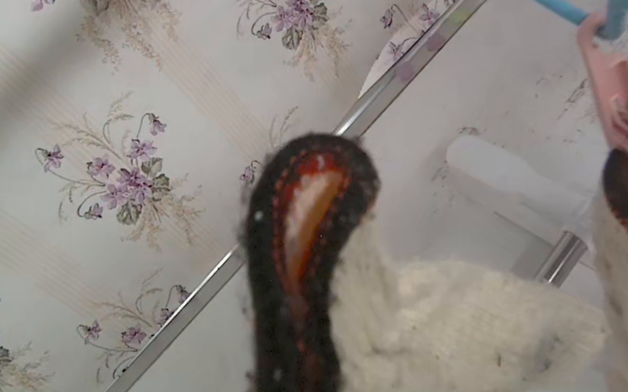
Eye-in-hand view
**Question:** Guess how far the point at column 116, row 352 is from the lens.
**Answer:** 58.1cm

**Question:** Quick check: how far is the point at column 116, row 352 from the point at column 218, row 100?
**Answer:** 26.8cm

**Question:** depth from camera for the point at column 166, row 72
**Answer:** 48.6cm

**Question:** How far does the point at column 80, row 249 lie from the point of view of this shot?
**Answer:** 51.2cm

